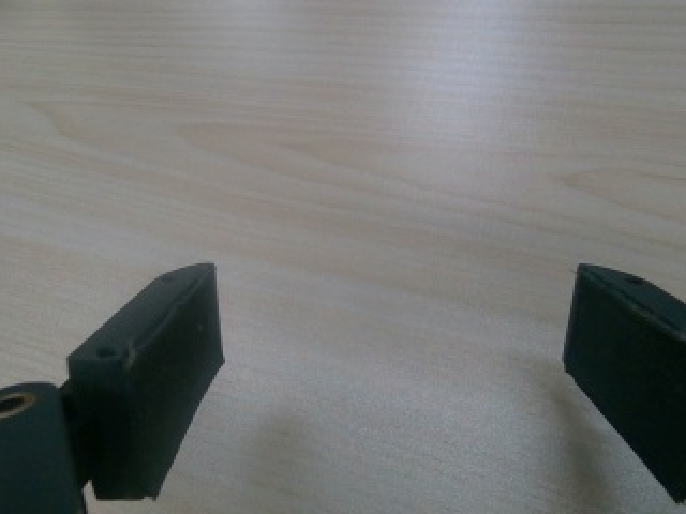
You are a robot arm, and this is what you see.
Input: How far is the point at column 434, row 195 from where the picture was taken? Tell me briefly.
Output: Estimated at 14.8 centimeters.
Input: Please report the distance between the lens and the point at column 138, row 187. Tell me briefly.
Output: Estimated at 17.2 centimeters.
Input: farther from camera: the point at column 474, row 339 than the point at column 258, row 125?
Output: no
